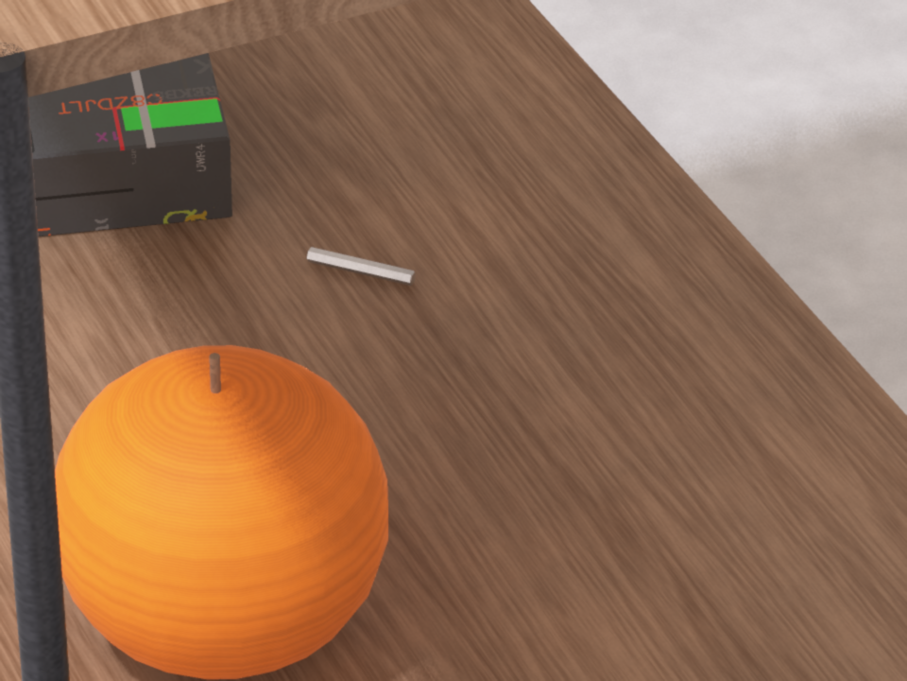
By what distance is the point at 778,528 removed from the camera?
0.917 metres

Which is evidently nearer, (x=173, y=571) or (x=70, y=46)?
(x=70, y=46)

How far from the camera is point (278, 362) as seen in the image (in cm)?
85.5

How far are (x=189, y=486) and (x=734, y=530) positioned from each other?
16.4 cm

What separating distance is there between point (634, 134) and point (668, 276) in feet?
0.230

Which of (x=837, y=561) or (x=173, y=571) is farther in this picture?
(x=837, y=561)

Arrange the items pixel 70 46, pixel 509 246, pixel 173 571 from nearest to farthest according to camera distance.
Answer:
pixel 70 46 → pixel 173 571 → pixel 509 246

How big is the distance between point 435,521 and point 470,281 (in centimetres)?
10.3

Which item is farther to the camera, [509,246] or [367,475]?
[509,246]

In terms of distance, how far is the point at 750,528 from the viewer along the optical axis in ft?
3.009

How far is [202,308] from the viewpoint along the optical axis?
0.987m

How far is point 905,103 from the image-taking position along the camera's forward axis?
1.577 m

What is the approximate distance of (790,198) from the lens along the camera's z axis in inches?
59.82

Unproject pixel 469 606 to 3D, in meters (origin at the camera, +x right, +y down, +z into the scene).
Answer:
(0.004, 0.067, 0.892)

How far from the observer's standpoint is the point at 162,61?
60.4 centimetres

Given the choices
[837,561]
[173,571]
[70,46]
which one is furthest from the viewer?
[837,561]

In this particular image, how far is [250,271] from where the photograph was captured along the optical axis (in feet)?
3.282

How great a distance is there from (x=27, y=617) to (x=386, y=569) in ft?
0.821

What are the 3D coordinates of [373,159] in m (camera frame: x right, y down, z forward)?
(-0.023, -0.053, 1.044)

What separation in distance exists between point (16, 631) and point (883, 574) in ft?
0.718

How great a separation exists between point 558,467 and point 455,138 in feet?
0.501

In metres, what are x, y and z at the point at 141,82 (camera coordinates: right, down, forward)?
(-0.090, -0.074, 1.024)

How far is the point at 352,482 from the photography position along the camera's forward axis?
839 millimetres
